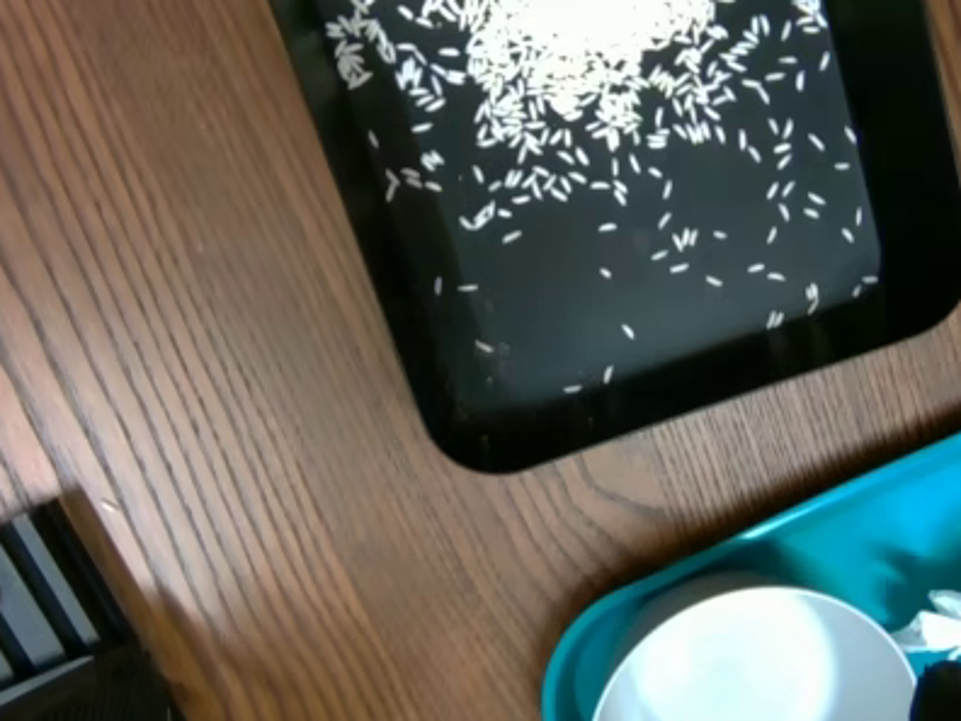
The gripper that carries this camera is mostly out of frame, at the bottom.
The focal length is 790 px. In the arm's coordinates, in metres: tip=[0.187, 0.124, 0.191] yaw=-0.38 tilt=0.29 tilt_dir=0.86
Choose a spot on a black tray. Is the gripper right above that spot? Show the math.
Black tray: at (513, 348)
Going straight down, the gripper lands at: (484, 408)
Error right in the picture ≈ 0.011 m
Error up in the picture ≈ 0.022 m
Picture right, in the arm's axes = (cos(yaw), sin(yaw)) = (cos(-0.38), sin(-0.38)) = (0.929, -0.371)
Picture up, in the arm's axes = (-sin(yaw), cos(yaw)) = (0.371, 0.929)
Move = error right · picture right + error up · picture up = 0.011 · (0.929, -0.371) + 0.022 · (0.371, 0.929) = (0.018, 0.016) m
Target = tip + move = (0.187, 0.124) + (0.018, 0.016) = (0.205, 0.140) m
Length of the move = √(0.018² + 0.016²) = 0.024 m
Lined up (within 0.02 m)? 0.024 ≥ 0.02, so no
